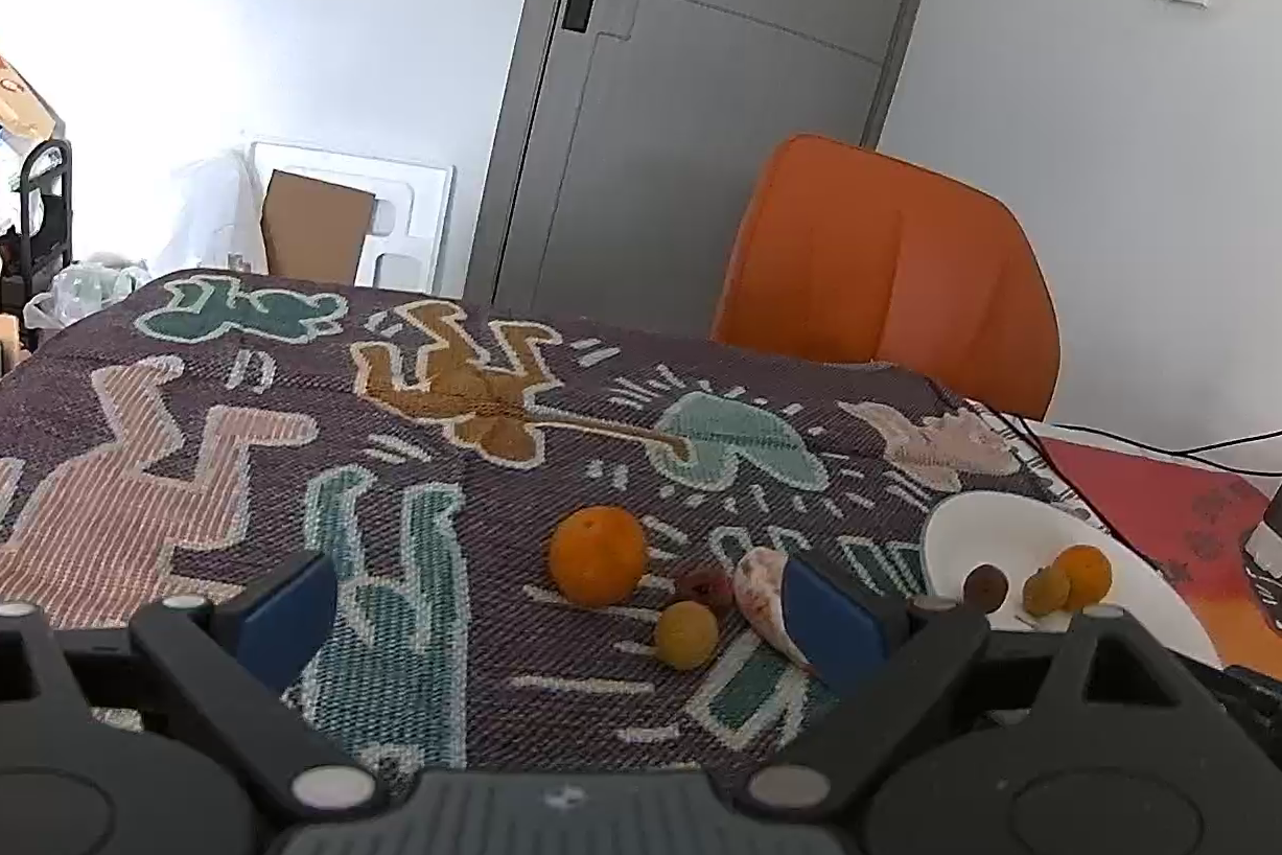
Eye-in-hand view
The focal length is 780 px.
After rotating the image 360 degrees, does the brown fruit seen at x=1044, y=590 appear to the left of the small round orange fruit seen at x=598, y=552?
[A] no [B] yes
=> A
If this image were rotated a full 360 degrees, on which side of the brown fruit seen at x=1044, y=590 would the small round orange fruit seen at x=598, y=552 be, right or left?
[A] right [B] left
=> B
Which way should the white plate seen at x=1016, y=533 slide to get farther from the centre of the photo, right or left?
[A] right [B] left
=> A
